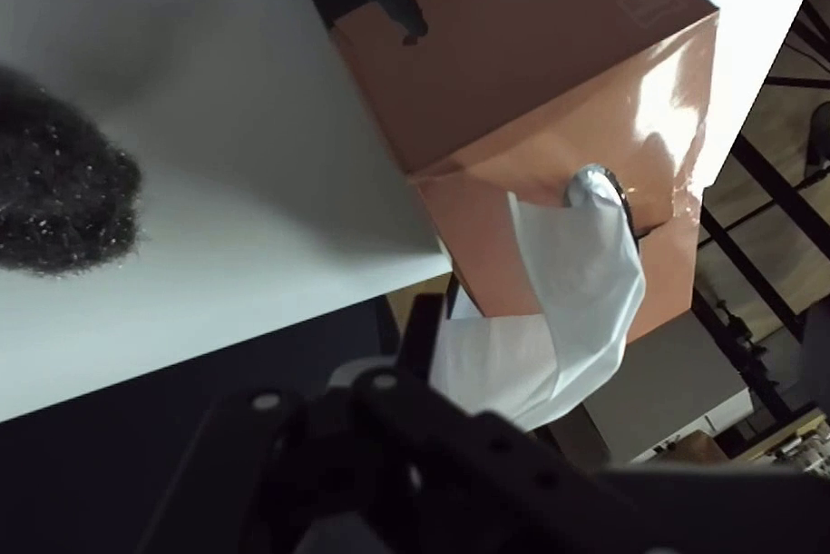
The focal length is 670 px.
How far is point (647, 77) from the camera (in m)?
0.227
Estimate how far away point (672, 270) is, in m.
0.359
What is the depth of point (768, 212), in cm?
257.5
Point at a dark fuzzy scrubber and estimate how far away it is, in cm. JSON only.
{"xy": [30, 186], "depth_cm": 22.9}
